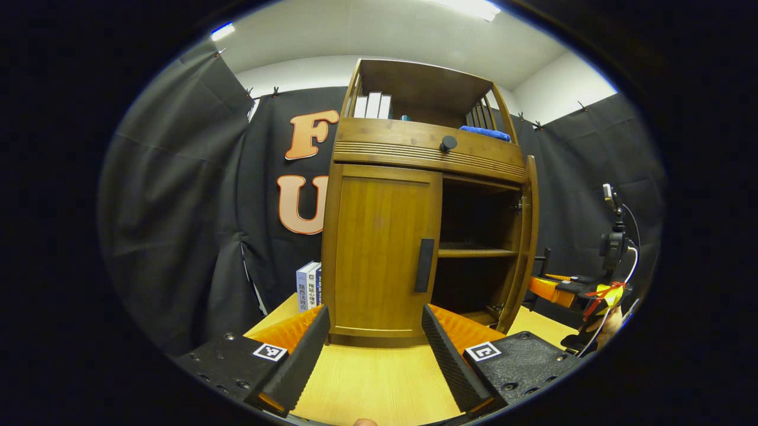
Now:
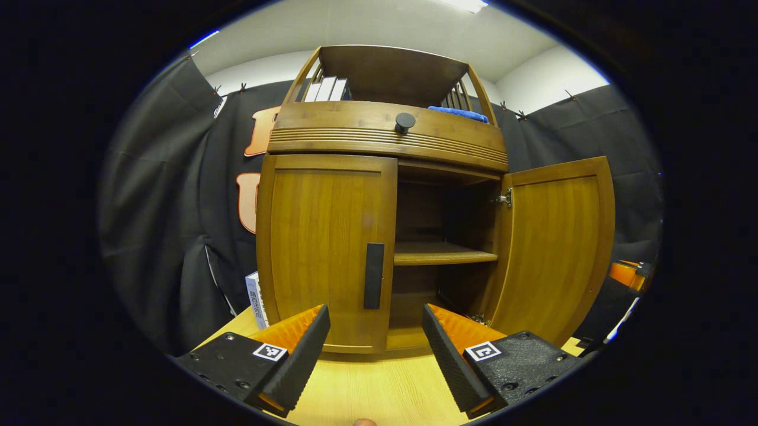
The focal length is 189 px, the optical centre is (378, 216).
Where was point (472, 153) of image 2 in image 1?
[498, 169]
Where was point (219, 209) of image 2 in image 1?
[258, 209]
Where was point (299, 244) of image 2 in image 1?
[363, 239]
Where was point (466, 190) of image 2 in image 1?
[491, 197]
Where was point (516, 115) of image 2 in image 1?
[533, 125]
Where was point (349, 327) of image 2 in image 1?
[396, 311]
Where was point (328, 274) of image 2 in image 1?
[386, 264]
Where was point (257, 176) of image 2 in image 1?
[300, 179]
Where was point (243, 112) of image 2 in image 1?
[280, 116]
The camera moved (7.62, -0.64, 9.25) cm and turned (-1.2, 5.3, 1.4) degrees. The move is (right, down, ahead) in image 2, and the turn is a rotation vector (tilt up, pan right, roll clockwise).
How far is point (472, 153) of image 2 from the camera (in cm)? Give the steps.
In image 1: (498, 169)
Lens distortion: too large to triangulate
Estimated depth ≈ 35.6 cm
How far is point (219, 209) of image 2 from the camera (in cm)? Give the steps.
In image 1: (258, 209)
Lens distortion: too large to triangulate
Estimated depth ≈ 69.0 cm
